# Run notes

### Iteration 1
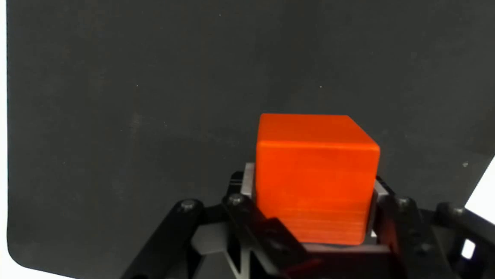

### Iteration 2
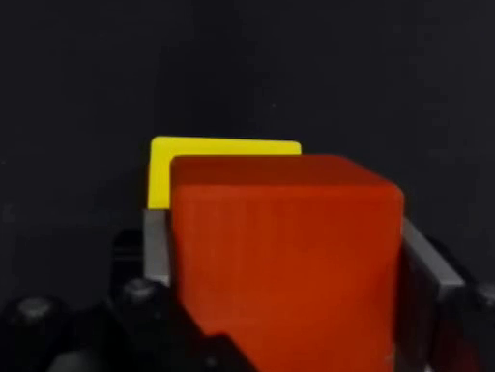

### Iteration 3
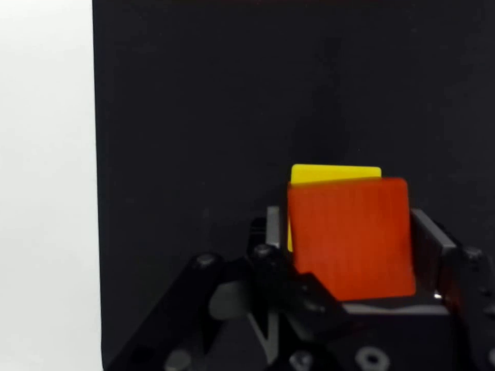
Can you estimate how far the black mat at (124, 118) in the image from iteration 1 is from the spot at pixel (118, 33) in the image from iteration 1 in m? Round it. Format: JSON {"result_m": 0.06}
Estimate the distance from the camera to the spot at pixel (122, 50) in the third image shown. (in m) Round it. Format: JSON {"result_m": 0.32}
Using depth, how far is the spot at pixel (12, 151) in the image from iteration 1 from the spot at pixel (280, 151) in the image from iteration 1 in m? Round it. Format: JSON {"result_m": 0.24}
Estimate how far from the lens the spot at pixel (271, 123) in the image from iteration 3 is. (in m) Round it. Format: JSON {"result_m": 0.31}
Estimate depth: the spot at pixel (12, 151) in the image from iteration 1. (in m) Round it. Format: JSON {"result_m": 0.26}
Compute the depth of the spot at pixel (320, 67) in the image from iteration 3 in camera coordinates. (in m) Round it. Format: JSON {"result_m": 0.30}
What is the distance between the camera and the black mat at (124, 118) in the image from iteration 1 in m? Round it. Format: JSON {"result_m": 0.25}
